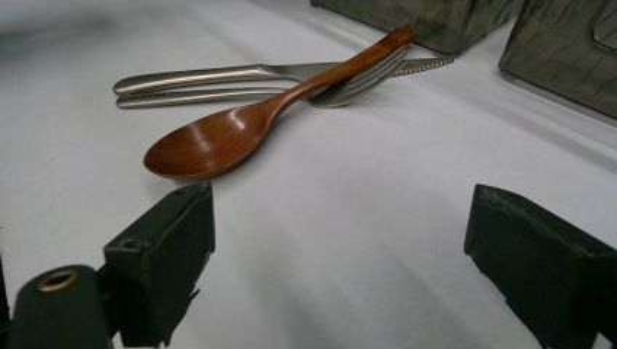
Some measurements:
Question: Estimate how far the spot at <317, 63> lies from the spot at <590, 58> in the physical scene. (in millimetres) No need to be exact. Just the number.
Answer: 144

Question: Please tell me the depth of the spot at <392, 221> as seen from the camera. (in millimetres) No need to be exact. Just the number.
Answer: 134

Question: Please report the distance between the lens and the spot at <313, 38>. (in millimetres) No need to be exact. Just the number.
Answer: 243

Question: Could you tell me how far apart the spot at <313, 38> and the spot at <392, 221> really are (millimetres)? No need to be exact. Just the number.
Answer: 169

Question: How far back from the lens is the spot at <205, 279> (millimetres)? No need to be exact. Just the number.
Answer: 127

